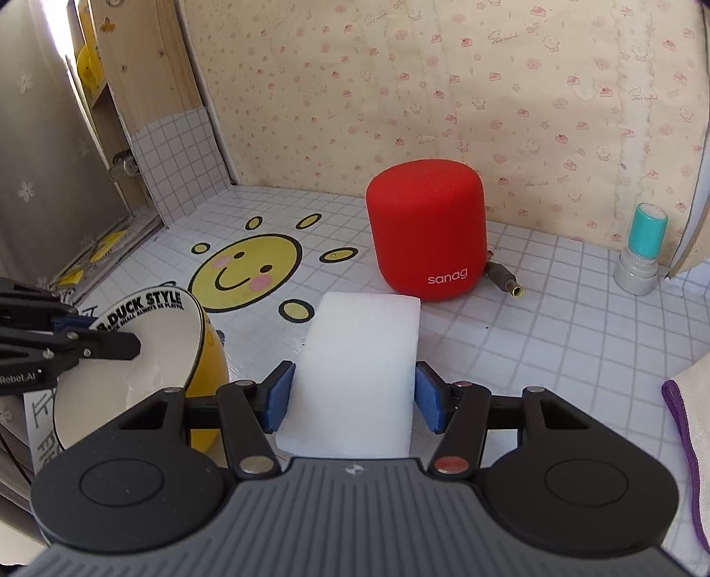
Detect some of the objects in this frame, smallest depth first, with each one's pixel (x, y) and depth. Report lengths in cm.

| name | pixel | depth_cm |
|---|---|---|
| red speaker | [427, 217] | 18.0 |
| black cable connector | [499, 275] | 20.5 |

